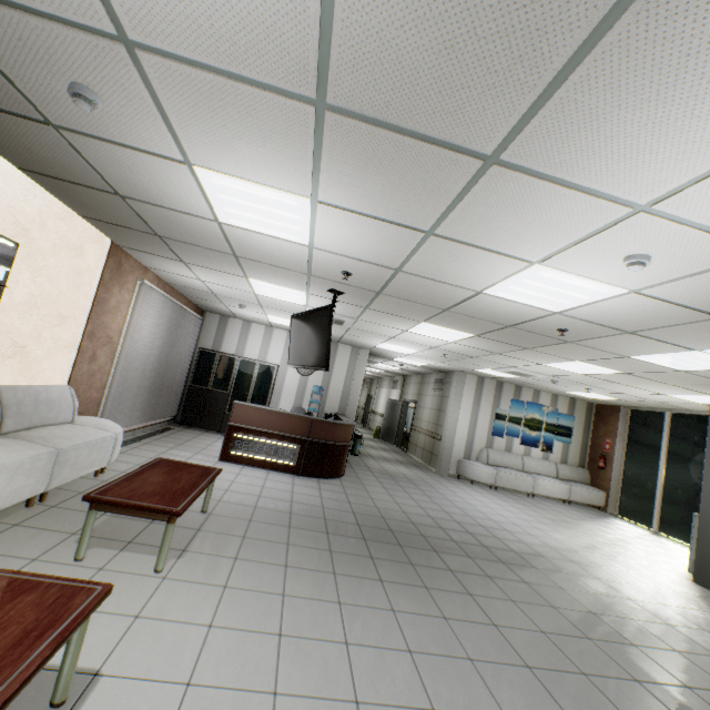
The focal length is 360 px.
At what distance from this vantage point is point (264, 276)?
5441mm

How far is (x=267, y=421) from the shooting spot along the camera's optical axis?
23.4ft

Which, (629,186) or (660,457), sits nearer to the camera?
(629,186)

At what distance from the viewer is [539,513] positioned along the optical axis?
865cm

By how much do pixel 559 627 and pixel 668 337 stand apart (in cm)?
348

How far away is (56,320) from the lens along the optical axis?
4.57m

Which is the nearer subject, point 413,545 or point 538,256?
point 538,256

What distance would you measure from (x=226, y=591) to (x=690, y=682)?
4.10 metres

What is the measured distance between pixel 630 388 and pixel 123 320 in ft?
34.4

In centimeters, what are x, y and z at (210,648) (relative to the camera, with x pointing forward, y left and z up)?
(233, 95, -192)

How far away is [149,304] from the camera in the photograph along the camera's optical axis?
22.0 feet

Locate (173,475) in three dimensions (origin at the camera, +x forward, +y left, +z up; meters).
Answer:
(3.92, 2.00, -1.33)

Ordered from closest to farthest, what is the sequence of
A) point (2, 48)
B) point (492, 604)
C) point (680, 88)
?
point (680, 88), point (2, 48), point (492, 604)

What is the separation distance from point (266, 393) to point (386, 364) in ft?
18.1

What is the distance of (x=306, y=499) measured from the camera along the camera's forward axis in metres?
5.80

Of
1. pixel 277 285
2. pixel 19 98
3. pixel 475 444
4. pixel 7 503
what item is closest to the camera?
pixel 19 98

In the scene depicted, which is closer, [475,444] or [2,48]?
[2,48]

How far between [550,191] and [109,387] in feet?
22.7

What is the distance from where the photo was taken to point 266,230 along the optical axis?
3697mm

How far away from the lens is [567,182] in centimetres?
210

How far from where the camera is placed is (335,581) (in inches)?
137

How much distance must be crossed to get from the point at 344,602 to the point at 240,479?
3474 millimetres

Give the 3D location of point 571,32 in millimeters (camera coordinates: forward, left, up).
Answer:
(1321, -807, 1199)
